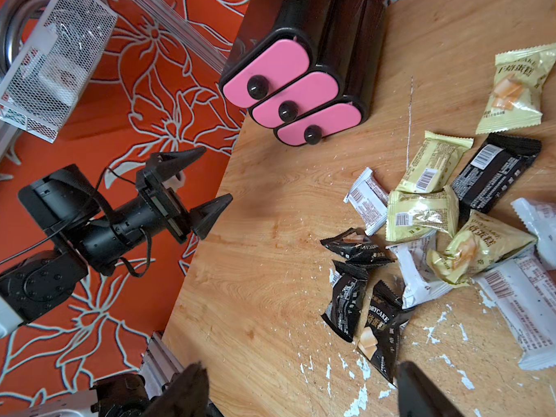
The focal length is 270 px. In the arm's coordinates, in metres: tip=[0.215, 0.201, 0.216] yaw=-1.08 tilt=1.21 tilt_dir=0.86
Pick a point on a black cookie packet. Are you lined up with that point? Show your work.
Black cookie packet: at (388, 318)
Spot straight below the gripper: (480, 403)
Error right in the image ≈ -0.047 m
Error up in the image ≈ 0.064 m
Image right, in the arm's axes = (cos(yaw), sin(yaw)) = (cos(-1.08), sin(-1.08)) = (0.471, -0.882)
Image up, in the arm's axes = (-sin(yaw), cos(yaw)) = (0.882, 0.471)
Move = error right × image right + error up × image up = -0.047 × (0.471, -0.882) + 0.064 × (0.882, 0.471) = (0.034, 0.072) m
New position = tip + move = (0.215, 0.201) + (0.034, 0.072) = (0.249, 0.273) m
Length of the move = √(0.034² + 0.072²) = 0.080 m
Lined up (within 0.02 m)? 0.080 ≥ 0.02, so no
